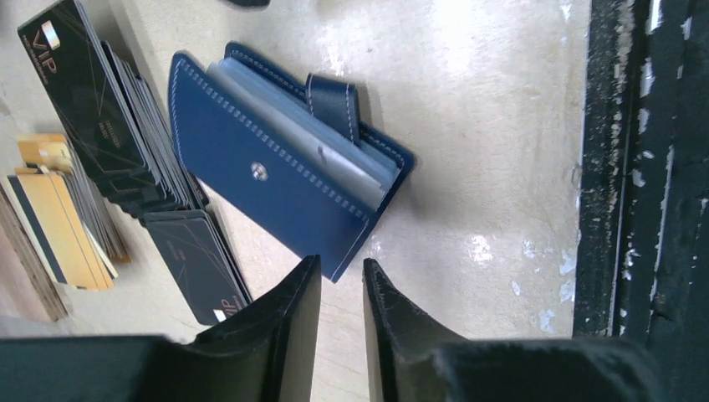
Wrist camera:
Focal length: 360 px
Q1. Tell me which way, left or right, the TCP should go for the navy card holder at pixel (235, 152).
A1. left

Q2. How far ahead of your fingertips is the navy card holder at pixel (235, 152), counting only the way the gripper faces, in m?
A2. 0.04 m

